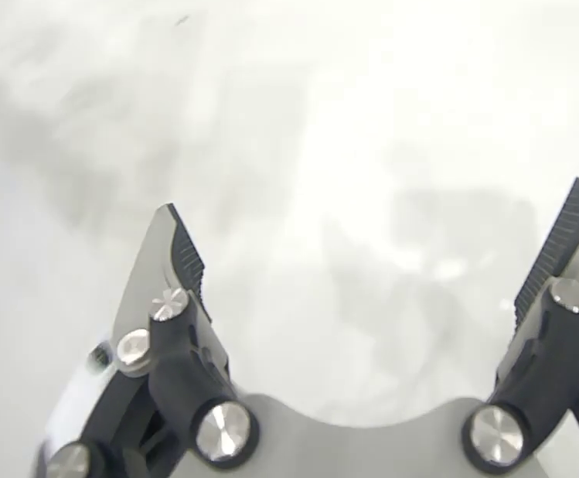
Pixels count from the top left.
sensor-to-spot at pixel (x=545, y=342) distance:
0.07 meters
estimated 3D distance, the spot at pixel (x=54, y=280) to the spot at pixel (x=27, y=329):
0.06 meters
Distance (the spot at pixel (x=362, y=450), the spot at pixel (x=112, y=11)):
0.45 meters
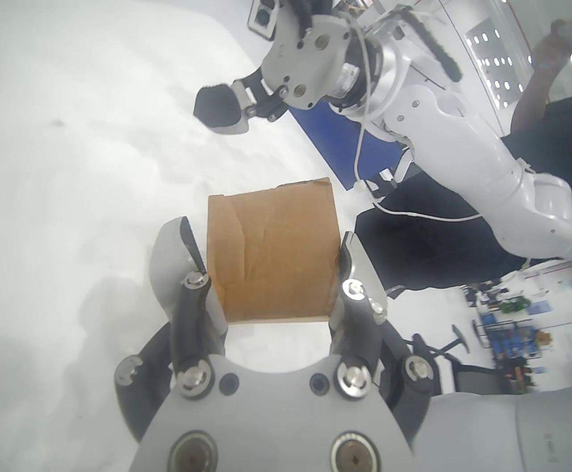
sensor-to-spot at pixel (x=246, y=256) distance:
0.12 meters
estimated 3D distance, the spot at pixel (x=326, y=236) to the spot at pixel (x=424, y=327):
3.41 meters
Distance (the spot at pixel (x=246, y=256), the spot at pixel (x=310, y=158)):
0.46 meters
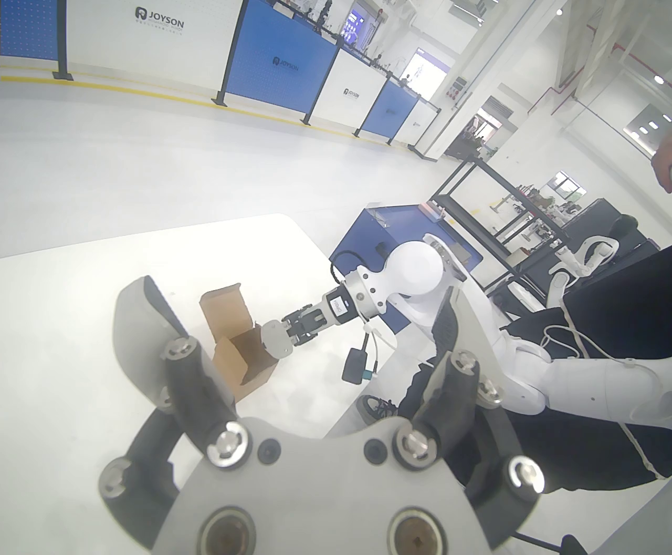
sensor-to-spot at pixel (x=281, y=106) distance:
3.40 meters
estimated 3D distance, the spot at pixel (x=243, y=178) to the spot at pixel (x=380, y=361):
2.05 meters
Distance (the spot at pixel (x=158, y=339), the spot at pixel (x=242, y=71)):
3.67 meters
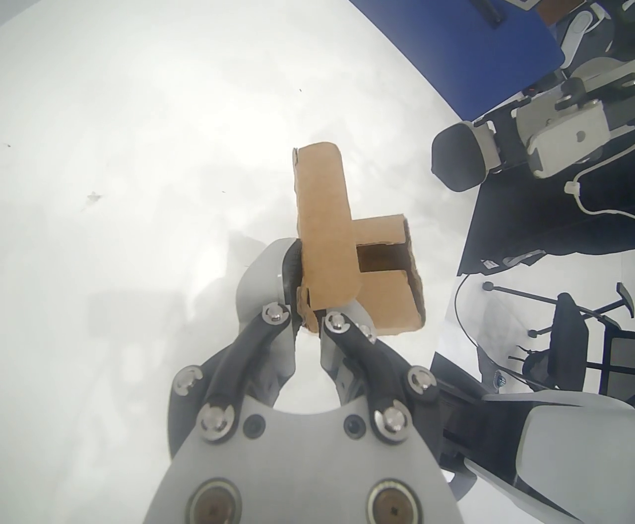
sensor-to-spot at pixel (x=134, y=361) distance:
0.19 meters
estimated 3D distance, the spot at pixel (x=162, y=251) to the spot at pixel (x=552, y=407):
0.68 meters
Distance (the spot at pixel (x=196, y=56), the spot at pixel (x=134, y=361)):
0.31 meters
